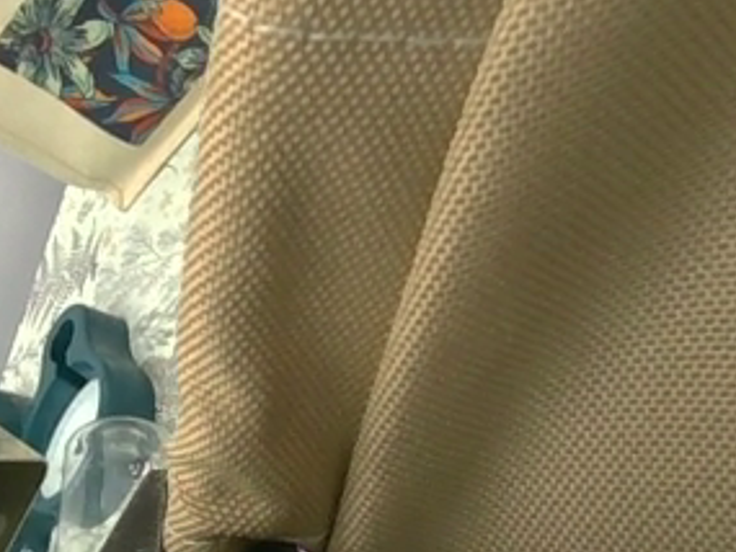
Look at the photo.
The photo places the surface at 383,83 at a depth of nine centimetres.
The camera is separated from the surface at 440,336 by ten centimetres.
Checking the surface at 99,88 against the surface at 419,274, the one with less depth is the surface at 419,274.
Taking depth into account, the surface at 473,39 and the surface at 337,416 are four centimetres apart.
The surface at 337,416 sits eleven centimetres from the camera.
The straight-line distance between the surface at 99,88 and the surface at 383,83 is sixty-eight centimetres.
